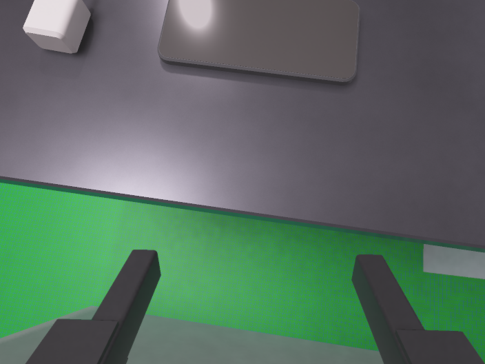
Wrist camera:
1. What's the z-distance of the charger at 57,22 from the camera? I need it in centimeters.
About 22.3 cm.
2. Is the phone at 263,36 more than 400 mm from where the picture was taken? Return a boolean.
False
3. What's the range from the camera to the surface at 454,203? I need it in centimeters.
Somewhere near 21.4 cm.
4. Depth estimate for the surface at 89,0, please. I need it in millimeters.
257 mm.
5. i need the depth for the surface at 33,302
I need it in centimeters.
Maybe 86.0 cm.
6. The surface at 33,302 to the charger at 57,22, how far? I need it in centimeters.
Best guess: 91.2 cm.
